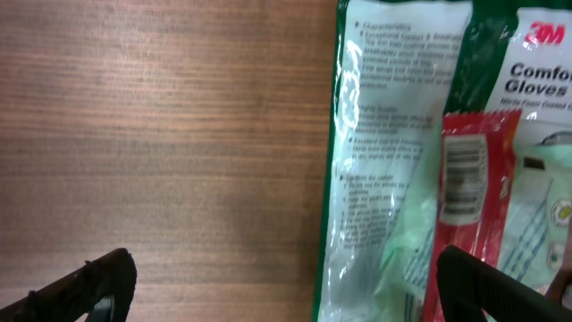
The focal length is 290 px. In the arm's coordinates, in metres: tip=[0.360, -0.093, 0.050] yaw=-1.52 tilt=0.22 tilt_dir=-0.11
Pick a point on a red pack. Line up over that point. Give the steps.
Red pack: at (477, 156)
Spot straight below the gripper: (281, 198)
Error right in the image: about 0.066 m
Error up in the image: about 0.035 m
Image right, in the arm's axes = (cos(yaw), sin(yaw)) = (cos(-1.52), sin(-1.52)) = (0.051, -0.999)
Image up, in the arm's axes = (-sin(yaw), cos(yaw)) = (0.999, 0.051)
Move = error right * image right + error up * image up = 0.066 * (0.051, -0.999) + 0.035 * (0.999, 0.051) = (0.038, -0.064) m
Goal = tip + move = (0.360, -0.093) + (0.038, -0.064) = (0.398, -0.157) m
Length of the move = sqrt(0.038^2 + (-0.064)^2) = 0.074 m
Already lined up (within 0.02 m)? 0.074 >= 0.02, so no
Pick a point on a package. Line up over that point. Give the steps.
Package: at (513, 74)
Spot straight below the gripper: (281, 198)
Error right in the image: about 0.102 m
Error up in the image: about 0.064 m
Image right, in the arm's axes = (cos(yaw), sin(yaw)) = (cos(-1.52), sin(-1.52)) = (0.051, -0.999)
Image up, in the arm's axes = (-sin(yaw), cos(yaw)) = (0.999, 0.051)
Move = error right * image right + error up * image up = 0.102 * (0.051, -0.999) + 0.064 * (0.999, 0.051) = (0.069, -0.099) m
Goal = tip + move = (0.360, -0.093) + (0.069, -0.099) = (0.429, -0.192) m
Length of the move = sqrt(0.069^2 + (-0.099)^2) = 0.121 m
Already lined up (within 0.02 m)? 0.121 >= 0.02, so no
